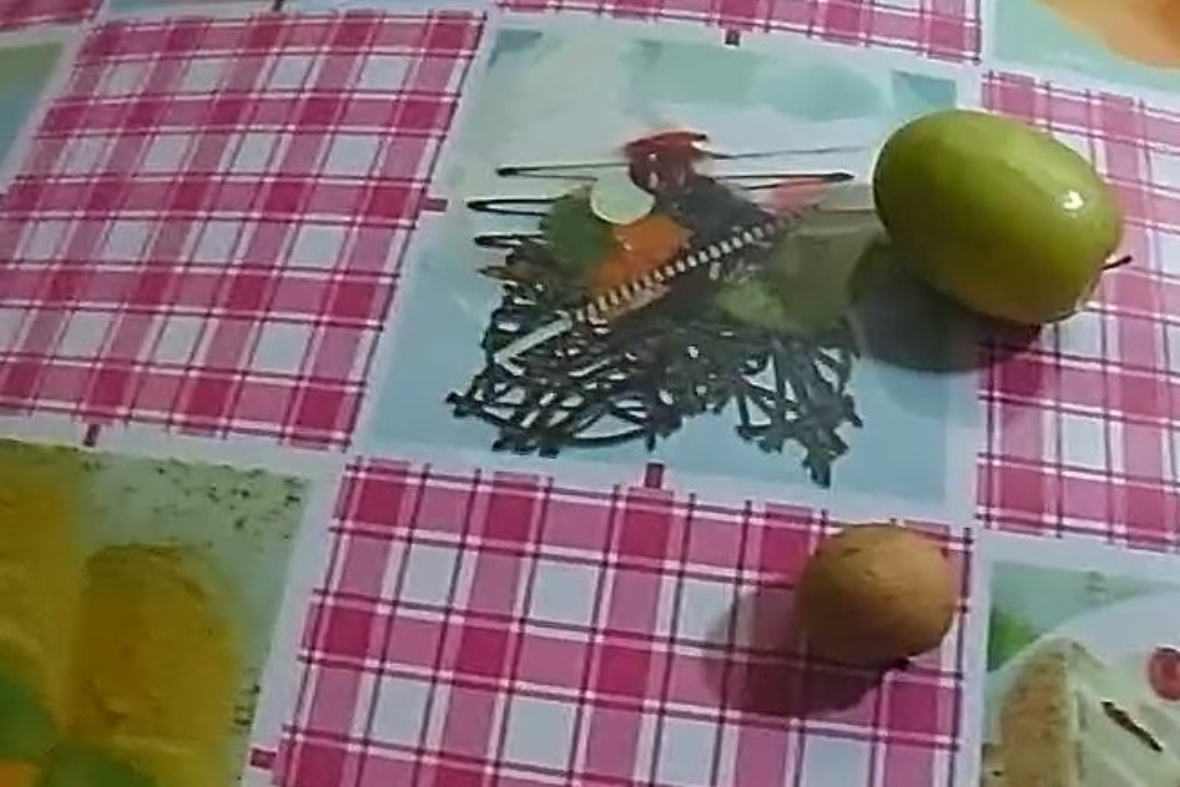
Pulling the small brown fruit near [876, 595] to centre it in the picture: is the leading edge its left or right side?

left

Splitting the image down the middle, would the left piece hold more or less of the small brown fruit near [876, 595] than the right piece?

less

